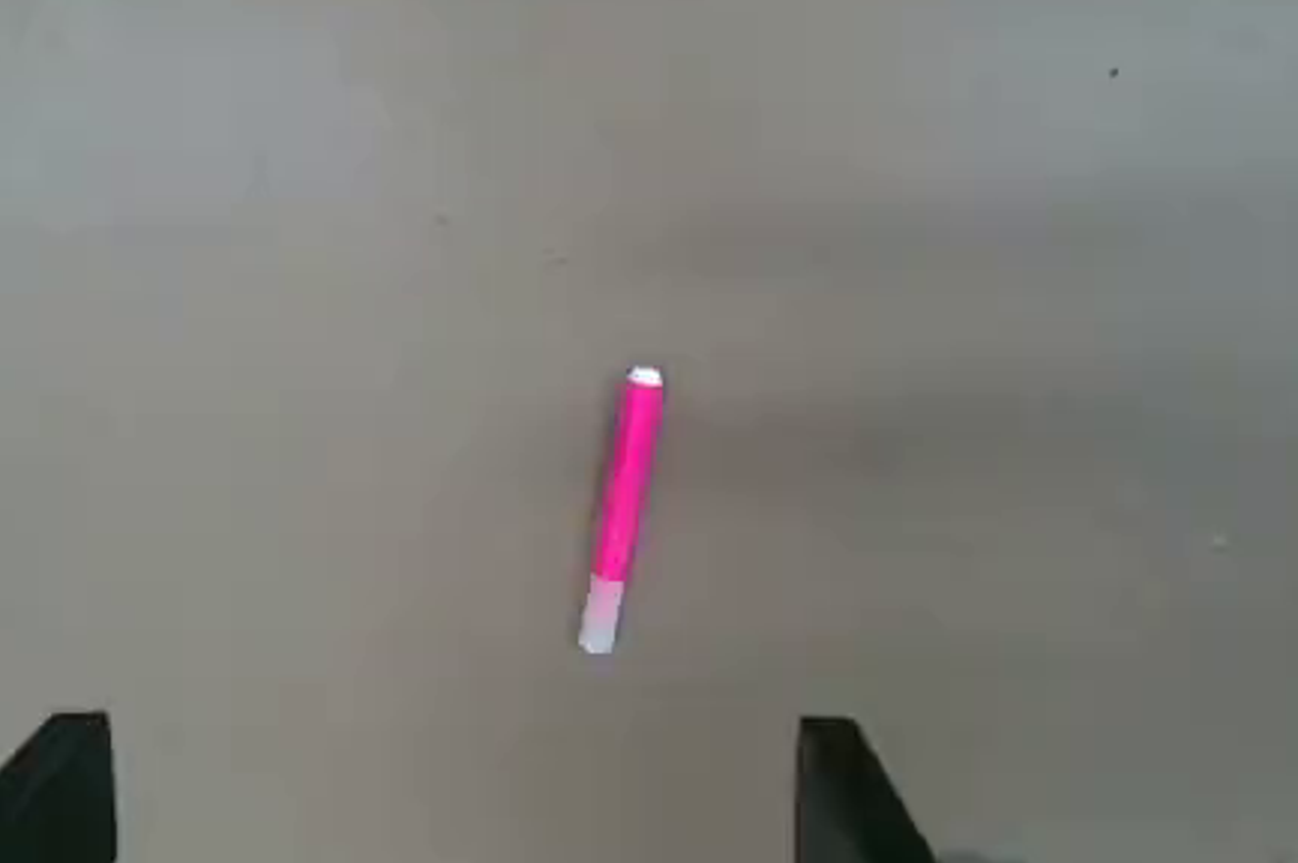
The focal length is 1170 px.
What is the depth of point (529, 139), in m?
0.505
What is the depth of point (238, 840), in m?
0.555
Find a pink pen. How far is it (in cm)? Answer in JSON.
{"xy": [616, 510], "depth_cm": 52.1}
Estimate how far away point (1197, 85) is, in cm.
50.5
